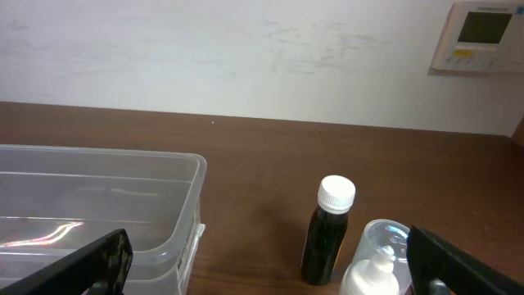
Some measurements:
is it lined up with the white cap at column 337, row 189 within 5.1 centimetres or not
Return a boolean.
False

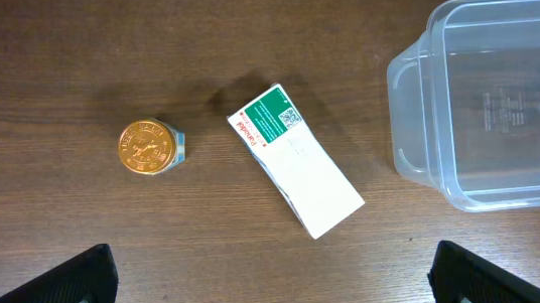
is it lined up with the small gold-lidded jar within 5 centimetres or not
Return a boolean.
False

